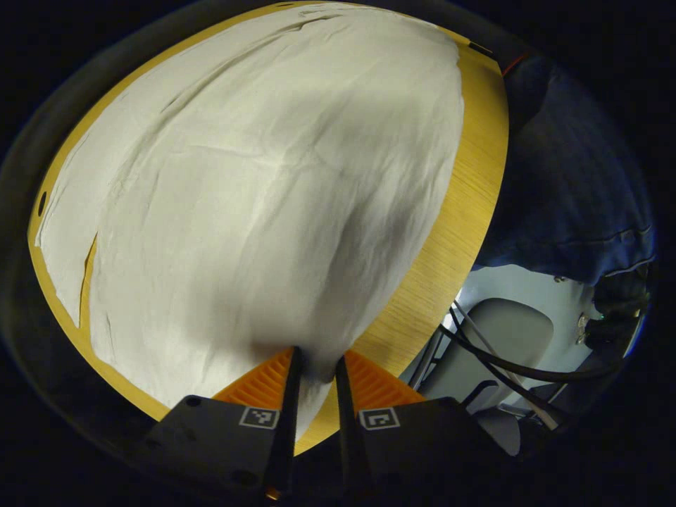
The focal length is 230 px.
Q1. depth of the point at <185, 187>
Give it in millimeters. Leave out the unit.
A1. 127

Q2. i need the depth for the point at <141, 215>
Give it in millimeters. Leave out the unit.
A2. 123

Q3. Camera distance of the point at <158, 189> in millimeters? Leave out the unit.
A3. 125

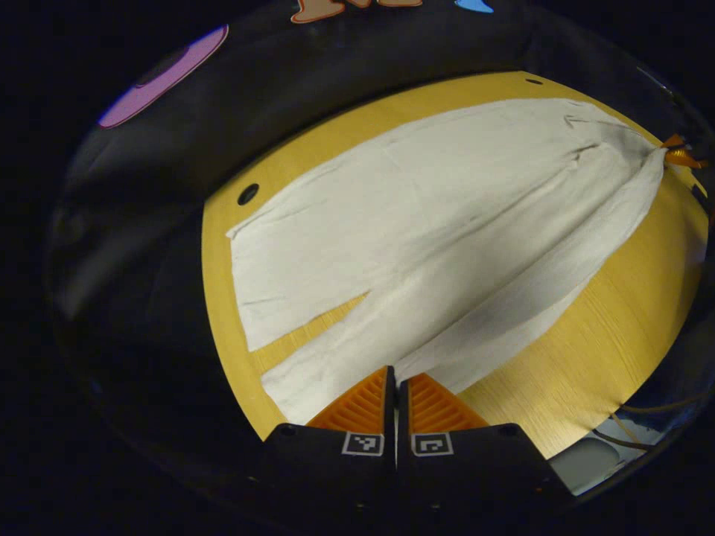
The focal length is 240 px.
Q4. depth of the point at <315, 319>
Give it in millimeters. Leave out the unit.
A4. 223

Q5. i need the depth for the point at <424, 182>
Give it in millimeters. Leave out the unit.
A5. 238

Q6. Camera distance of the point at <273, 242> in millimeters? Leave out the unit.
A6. 278

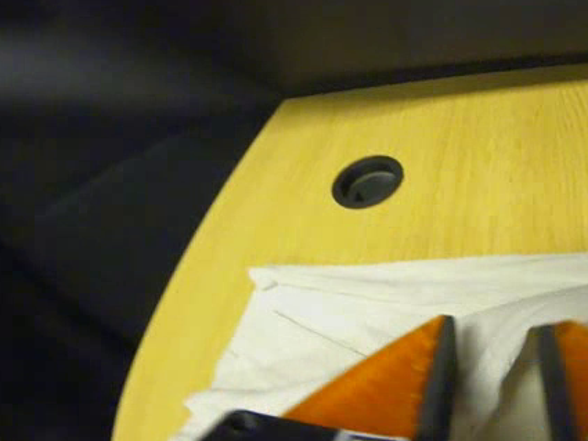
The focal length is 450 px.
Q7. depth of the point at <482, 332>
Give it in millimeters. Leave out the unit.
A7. 139

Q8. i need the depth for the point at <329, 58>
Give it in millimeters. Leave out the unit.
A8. 326

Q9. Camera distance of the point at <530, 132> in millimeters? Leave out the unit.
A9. 240

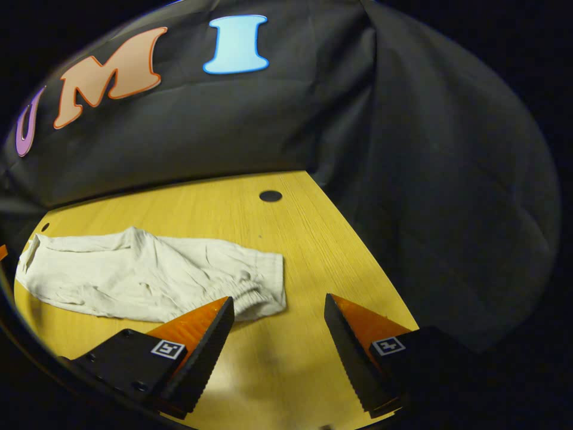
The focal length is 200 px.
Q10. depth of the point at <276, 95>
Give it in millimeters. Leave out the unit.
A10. 392

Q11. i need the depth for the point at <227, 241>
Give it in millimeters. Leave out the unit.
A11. 300

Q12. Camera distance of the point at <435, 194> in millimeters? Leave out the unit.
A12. 370

